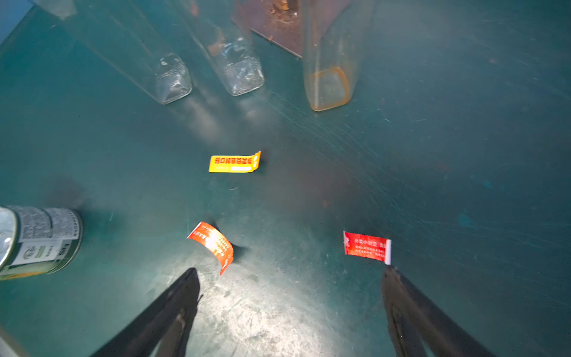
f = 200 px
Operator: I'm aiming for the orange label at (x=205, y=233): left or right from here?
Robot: left
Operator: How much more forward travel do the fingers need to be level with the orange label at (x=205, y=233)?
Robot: 115 millimeters
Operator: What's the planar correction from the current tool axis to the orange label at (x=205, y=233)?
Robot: 95 millimeters to the left / 80 millimeters down
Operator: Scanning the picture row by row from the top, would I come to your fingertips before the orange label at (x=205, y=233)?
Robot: no
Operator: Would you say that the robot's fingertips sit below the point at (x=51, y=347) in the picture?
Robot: no
